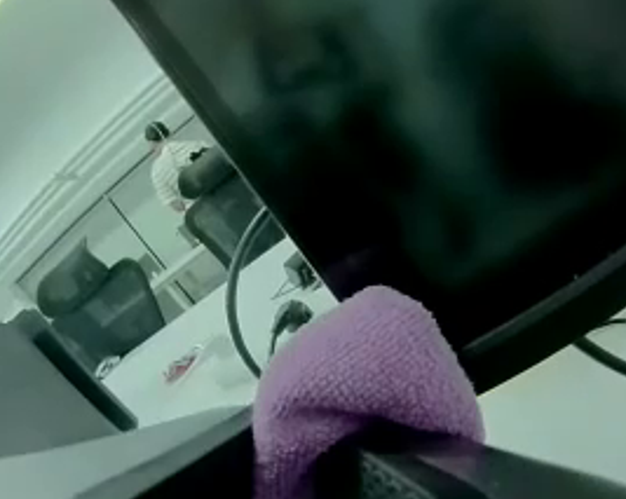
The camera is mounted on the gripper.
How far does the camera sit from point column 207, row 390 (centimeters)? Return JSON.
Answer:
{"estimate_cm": 47.7}
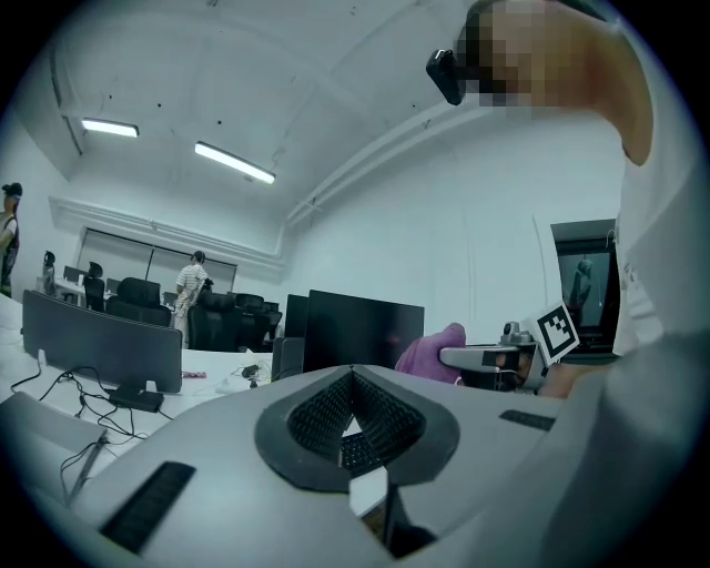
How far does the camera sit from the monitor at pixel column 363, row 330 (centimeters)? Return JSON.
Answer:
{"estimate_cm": 62.7}
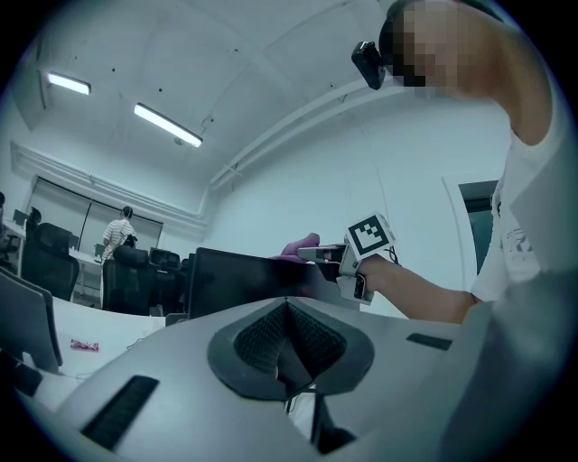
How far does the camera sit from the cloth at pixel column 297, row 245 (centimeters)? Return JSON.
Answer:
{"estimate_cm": 33.5}
